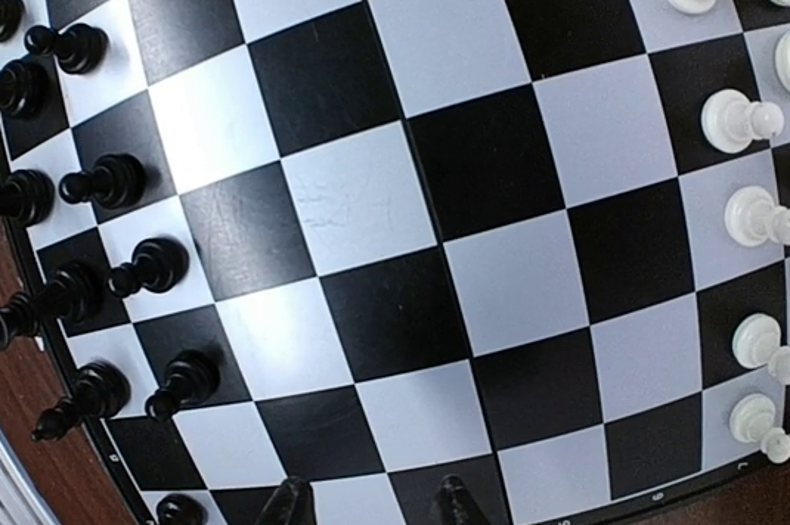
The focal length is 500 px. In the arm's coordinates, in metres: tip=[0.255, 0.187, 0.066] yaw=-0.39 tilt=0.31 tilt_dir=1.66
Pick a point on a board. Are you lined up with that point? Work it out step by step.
Board: pixel (406, 102)
Spot straight below the gripper: (392, 408)
Gap right in the image: about 0.005 m
Gap up in the image: about 0.081 m
Image right, in the arm's axes = (cos(yaw), sin(yaw)) = (cos(-0.39), sin(-0.39)) = (0.925, -0.380)
Image up, in the arm's axes = (-sin(yaw), cos(yaw)) = (0.380, 0.925)
Move = gap right * image right + gap up * image up = 0.005 * (0.925, -0.380) + 0.081 * (0.380, 0.925) = (0.035, 0.073) m
New position = tip + move = (0.255, 0.187) + (0.035, 0.073) = (0.290, 0.260) m
Length of the move = sqrt(0.035^2 + 0.073^2) = 0.081 m
Lined up (within 0.02 m)? 0.081 >= 0.02, so no
